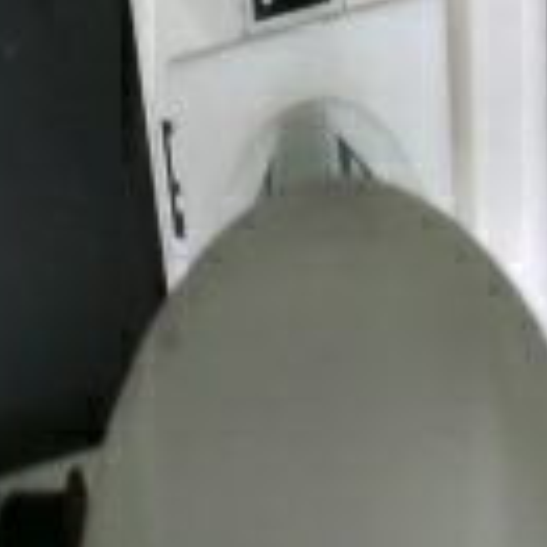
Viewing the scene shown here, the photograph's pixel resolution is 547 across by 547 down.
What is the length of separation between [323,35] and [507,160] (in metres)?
0.067

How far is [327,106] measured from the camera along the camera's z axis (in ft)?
0.432

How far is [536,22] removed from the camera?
0.164m

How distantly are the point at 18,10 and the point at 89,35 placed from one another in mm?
19

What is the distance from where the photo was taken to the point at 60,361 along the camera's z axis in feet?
0.678

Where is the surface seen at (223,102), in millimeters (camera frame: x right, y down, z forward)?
(-10, -20, 133)

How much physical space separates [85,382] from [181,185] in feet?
0.285

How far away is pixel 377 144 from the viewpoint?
0.443 ft

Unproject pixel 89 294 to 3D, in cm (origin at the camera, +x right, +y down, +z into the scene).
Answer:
(-5.6, 0.3, 20.3)

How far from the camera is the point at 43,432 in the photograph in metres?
0.211

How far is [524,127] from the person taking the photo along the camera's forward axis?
0.170m

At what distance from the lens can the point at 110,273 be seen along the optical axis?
0.202 meters

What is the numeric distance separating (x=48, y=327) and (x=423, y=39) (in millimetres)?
128

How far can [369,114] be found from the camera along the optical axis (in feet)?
0.439

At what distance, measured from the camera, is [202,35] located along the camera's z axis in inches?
7.07

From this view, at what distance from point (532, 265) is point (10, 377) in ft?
0.507

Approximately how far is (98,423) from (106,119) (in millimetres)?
56

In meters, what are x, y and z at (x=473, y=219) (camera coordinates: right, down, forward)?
(0.054, -0.008, 0.176)
